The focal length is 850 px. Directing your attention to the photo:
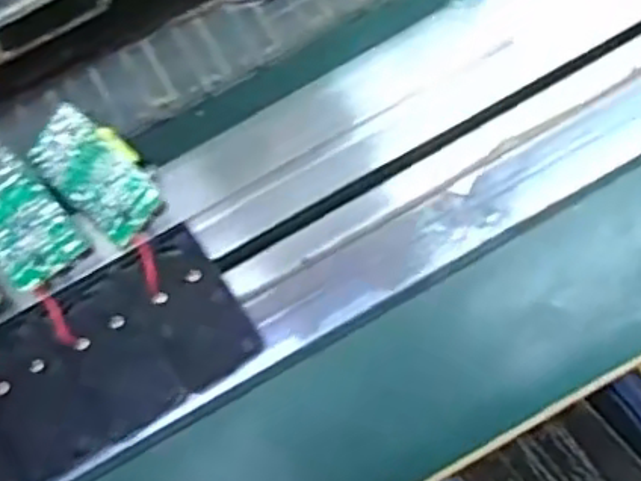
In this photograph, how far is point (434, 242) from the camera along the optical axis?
0.417 meters

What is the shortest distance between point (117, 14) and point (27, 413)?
0.216m

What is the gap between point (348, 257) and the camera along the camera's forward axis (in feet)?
1.355

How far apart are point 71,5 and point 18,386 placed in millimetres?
192

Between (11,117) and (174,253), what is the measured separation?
14.7cm

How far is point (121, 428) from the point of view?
15.05 inches

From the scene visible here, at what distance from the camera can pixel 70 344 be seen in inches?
15.44

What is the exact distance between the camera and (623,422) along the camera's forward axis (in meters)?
0.834

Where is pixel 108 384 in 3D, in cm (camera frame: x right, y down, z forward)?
(-10.0, 6.7, 38.9)

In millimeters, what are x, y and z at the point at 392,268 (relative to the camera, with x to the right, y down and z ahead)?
(33, 13, 414)

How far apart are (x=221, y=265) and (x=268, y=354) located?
0.158ft

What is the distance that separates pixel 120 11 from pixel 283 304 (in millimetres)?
185

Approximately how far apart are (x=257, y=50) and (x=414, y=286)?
0.163 metres

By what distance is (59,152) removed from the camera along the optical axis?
386 millimetres

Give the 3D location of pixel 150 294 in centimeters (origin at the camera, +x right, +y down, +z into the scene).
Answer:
(-8.1, 2.5, 39.6)

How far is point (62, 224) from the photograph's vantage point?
1.236 ft

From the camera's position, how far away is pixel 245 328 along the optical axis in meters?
0.398

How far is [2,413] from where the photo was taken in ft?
1.266
